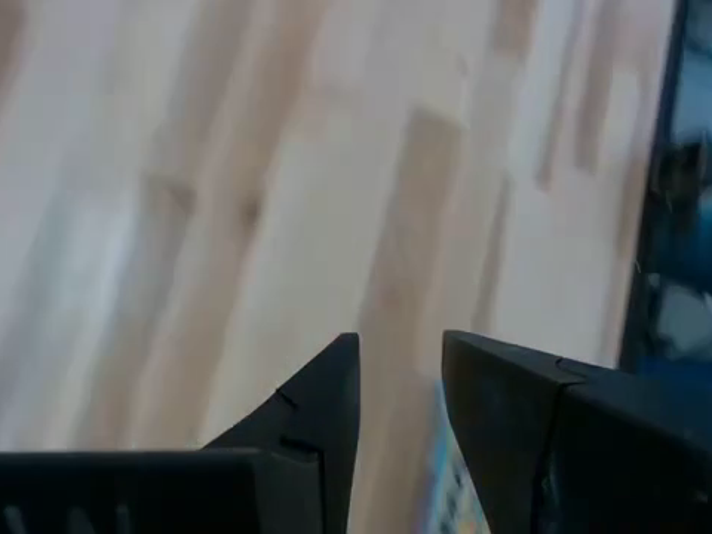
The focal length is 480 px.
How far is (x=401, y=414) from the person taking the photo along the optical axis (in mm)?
355

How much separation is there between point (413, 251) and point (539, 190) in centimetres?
12.9

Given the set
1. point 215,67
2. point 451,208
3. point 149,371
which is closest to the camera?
point 149,371

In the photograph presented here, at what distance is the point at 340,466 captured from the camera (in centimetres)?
7.2

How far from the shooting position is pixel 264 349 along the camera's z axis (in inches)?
13.06

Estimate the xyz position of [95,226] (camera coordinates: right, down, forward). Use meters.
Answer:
(-0.168, -0.026, 0.309)

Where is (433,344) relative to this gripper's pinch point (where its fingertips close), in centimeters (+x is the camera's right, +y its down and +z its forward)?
(4.9, 3.9, 25.8)

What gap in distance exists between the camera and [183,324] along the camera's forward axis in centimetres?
31.9

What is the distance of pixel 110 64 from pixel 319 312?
0.219m

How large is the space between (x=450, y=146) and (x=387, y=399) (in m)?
0.204

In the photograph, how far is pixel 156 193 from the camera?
0.321 metres

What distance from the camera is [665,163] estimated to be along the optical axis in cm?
41.6

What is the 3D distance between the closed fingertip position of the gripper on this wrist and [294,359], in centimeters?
23.8

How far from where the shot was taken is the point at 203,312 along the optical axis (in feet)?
1.059

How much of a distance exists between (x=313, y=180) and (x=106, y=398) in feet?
0.659

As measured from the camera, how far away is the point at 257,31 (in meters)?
0.350

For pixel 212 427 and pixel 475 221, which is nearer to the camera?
pixel 212 427

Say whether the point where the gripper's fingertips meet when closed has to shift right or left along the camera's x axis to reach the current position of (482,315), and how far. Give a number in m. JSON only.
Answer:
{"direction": "right", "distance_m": 0.090}

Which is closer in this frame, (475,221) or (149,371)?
(149,371)

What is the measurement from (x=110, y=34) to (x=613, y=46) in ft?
1.394

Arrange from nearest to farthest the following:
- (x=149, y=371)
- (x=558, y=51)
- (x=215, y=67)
(x=149, y=371), (x=215, y=67), (x=558, y=51)

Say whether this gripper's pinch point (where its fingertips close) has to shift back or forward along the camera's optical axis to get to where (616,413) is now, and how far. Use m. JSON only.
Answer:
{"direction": "back", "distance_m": 0.057}

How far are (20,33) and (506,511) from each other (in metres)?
0.383

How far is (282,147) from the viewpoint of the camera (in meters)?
0.348

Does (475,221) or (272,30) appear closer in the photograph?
(272,30)

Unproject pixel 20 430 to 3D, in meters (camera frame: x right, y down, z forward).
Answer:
(-0.204, 0.099, 0.287)

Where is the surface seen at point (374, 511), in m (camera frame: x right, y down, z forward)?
(0.013, 0.176, 0.344)
